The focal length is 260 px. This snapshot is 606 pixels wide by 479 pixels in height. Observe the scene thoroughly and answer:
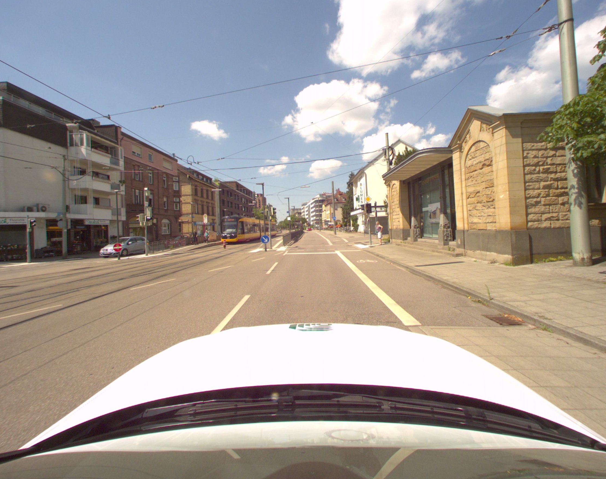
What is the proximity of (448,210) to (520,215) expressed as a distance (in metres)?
4.90

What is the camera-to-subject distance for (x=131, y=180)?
113 feet

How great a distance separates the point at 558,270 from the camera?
22.4ft

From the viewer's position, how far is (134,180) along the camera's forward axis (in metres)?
34.9

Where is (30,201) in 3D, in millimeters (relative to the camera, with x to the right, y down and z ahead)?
(-22490, -3108, 21930)

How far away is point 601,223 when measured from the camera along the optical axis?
7759 millimetres

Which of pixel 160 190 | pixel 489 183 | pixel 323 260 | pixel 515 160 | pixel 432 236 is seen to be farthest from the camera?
pixel 160 190

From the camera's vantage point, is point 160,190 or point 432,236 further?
point 160,190

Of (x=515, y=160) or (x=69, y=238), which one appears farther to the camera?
(x=69, y=238)

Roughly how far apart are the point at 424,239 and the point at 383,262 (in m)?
4.69

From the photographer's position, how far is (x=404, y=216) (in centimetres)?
1679

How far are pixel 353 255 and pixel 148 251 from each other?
1751 cm

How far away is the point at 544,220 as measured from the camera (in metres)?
7.82

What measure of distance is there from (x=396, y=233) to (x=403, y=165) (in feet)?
21.5

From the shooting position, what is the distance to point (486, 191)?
28.9ft

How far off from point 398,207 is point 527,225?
10043mm

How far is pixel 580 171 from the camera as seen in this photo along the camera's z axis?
679cm

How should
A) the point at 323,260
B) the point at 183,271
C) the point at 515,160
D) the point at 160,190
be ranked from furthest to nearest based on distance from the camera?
the point at 160,190 → the point at 323,260 → the point at 183,271 → the point at 515,160

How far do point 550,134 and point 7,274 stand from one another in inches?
859

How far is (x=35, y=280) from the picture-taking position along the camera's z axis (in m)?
10.8

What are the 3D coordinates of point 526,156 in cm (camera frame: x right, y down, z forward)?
(673, -247, 770)

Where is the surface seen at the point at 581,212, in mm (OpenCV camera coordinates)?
(8360, -807, 7748)

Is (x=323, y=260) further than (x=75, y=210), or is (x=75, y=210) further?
(x=75, y=210)
